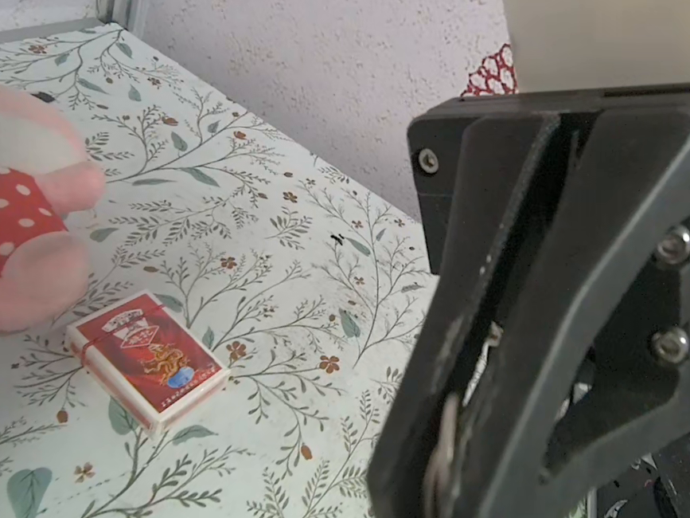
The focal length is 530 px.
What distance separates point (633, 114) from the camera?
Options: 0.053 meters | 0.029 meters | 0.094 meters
0.094 meters
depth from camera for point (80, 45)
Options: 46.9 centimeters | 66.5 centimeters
66.5 centimeters
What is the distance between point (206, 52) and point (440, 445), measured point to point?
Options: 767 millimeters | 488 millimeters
767 millimeters
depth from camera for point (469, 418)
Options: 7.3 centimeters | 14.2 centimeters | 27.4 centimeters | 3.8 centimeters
7.3 centimeters
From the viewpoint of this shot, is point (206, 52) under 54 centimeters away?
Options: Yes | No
No
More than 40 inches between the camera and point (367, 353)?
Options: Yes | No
No
